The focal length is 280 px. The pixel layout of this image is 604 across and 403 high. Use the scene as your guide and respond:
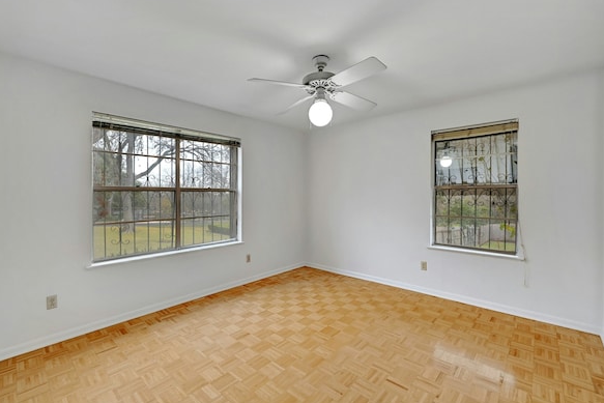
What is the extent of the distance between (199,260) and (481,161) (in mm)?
3702

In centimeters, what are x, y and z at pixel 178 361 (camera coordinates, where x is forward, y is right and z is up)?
(221, -98, -126)

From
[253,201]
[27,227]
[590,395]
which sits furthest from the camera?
[253,201]

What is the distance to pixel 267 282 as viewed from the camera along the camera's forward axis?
421 cm

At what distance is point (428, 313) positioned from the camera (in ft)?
10.4

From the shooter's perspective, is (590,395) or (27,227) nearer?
(590,395)

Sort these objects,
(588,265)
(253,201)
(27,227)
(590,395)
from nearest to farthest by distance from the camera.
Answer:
(590,395)
(27,227)
(588,265)
(253,201)

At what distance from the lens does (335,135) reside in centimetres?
472

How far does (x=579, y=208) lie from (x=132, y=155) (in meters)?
4.59

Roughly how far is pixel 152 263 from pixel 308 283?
6.94ft

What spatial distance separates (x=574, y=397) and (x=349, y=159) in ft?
11.3

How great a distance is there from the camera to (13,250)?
2262 mm

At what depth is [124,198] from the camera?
297 centimetres

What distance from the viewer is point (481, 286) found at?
11.1 ft

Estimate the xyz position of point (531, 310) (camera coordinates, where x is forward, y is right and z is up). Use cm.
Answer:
(305, 242, -115)

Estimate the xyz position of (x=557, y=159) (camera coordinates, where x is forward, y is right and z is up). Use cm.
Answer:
(291, 257, 43)

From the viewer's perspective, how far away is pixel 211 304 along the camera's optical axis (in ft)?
11.0

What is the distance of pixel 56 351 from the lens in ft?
7.57

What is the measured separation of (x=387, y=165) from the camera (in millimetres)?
4120

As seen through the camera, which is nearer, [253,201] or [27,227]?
[27,227]

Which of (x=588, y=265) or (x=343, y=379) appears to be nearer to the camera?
(x=343, y=379)

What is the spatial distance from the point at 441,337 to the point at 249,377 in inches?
70.4

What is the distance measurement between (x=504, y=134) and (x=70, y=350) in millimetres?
4811
